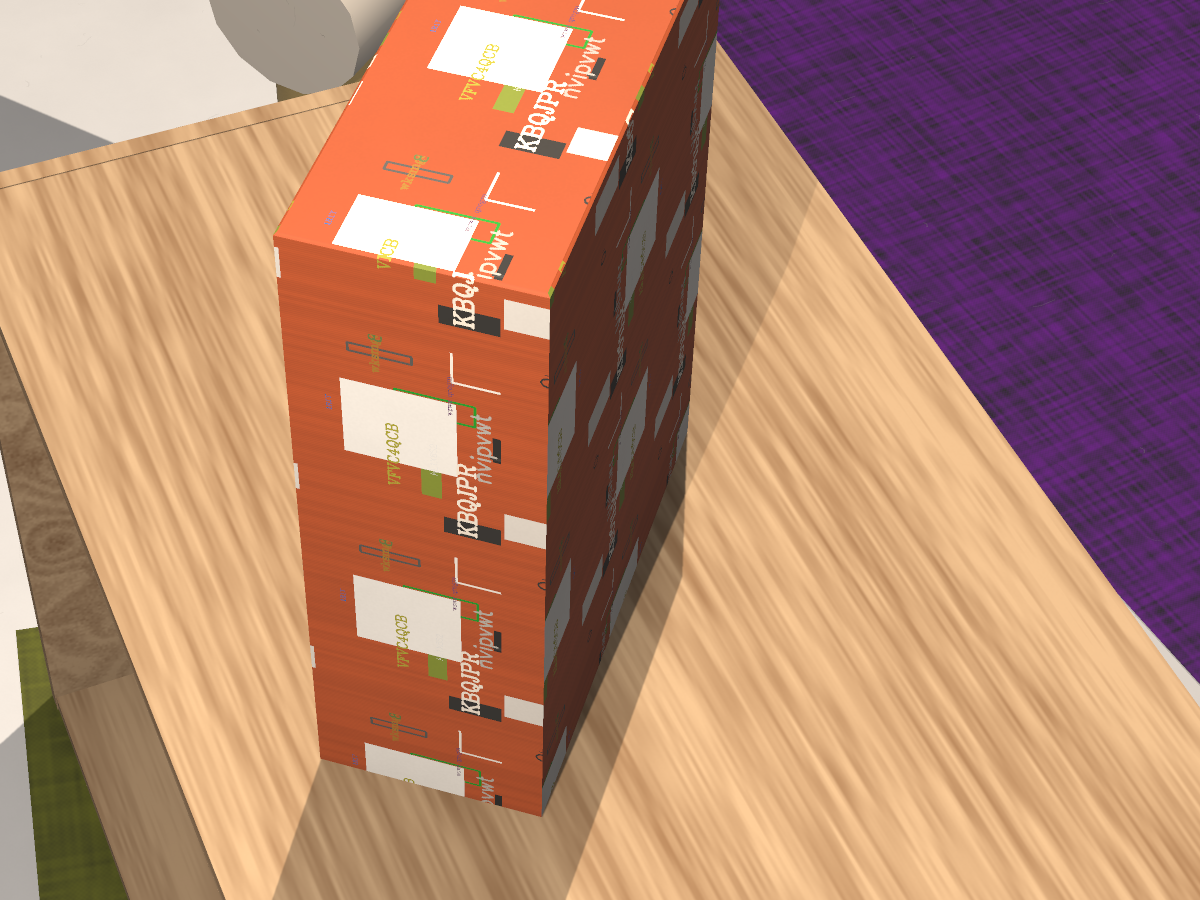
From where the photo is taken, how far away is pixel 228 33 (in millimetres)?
1228

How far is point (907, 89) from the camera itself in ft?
7.979

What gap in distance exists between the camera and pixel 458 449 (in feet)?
2.069

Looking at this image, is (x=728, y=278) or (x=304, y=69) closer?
(x=728, y=278)

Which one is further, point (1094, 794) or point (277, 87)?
point (277, 87)

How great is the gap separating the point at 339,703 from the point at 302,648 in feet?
0.178

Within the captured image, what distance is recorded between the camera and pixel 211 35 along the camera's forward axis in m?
1.428

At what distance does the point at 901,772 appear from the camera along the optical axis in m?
0.749

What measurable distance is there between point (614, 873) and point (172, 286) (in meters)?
0.274

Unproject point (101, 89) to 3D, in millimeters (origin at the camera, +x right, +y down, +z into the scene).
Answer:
(-267, -193, 1394)

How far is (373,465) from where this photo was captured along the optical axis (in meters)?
0.644

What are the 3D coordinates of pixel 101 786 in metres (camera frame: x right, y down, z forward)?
(-0.207, 0.140, 1.081)

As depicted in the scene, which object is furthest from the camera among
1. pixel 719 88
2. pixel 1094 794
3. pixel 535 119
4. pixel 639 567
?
pixel 719 88

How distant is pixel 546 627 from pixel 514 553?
0.030 meters

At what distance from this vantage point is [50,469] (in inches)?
39.88

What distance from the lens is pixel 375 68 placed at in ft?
2.085

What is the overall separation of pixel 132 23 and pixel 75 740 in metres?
0.492

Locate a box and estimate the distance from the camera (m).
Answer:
[491,371], 0.607 m
